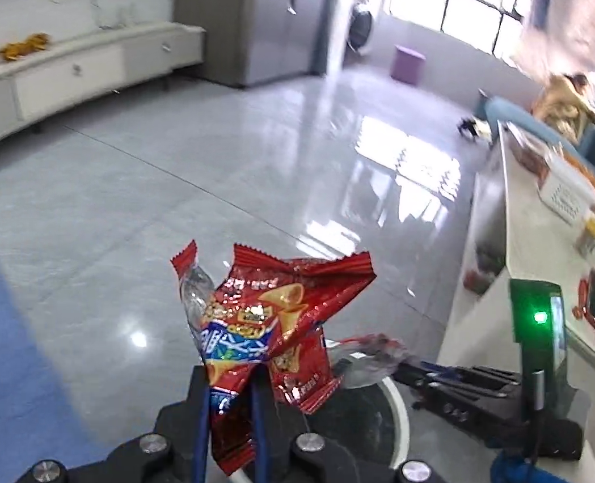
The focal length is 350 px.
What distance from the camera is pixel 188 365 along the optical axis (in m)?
0.655

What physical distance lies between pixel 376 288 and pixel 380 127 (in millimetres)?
1317

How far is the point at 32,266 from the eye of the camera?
73.3cm

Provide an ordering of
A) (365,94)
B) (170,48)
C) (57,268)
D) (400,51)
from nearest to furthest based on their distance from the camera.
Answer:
1. (57,268)
2. (170,48)
3. (365,94)
4. (400,51)

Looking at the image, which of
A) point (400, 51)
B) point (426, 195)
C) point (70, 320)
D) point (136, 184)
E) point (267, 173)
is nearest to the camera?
point (70, 320)

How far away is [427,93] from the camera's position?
322.9cm

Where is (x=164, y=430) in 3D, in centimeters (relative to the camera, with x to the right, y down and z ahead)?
(-3.3, 4.9, 7.5)

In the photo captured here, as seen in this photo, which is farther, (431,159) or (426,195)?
(431,159)

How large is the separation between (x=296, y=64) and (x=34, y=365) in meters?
2.528

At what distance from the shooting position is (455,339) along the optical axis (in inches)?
26.50

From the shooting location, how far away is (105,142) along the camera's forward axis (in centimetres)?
127.2

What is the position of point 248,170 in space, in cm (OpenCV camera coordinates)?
(-17.5, -26.3, 125.6)

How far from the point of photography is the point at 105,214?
0.940m

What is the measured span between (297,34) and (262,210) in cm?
167.5

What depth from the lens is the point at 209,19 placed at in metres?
1.739

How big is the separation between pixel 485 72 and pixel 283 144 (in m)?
2.992

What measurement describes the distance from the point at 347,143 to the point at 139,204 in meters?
1.044

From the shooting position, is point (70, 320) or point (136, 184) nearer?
point (70, 320)

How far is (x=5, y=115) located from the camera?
0.995m

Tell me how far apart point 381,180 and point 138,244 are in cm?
99.4

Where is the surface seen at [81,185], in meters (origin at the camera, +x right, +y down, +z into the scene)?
(-0.730, -0.217, 1.026)

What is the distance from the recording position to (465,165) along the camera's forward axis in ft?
6.231

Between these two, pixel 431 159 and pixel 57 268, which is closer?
pixel 57 268
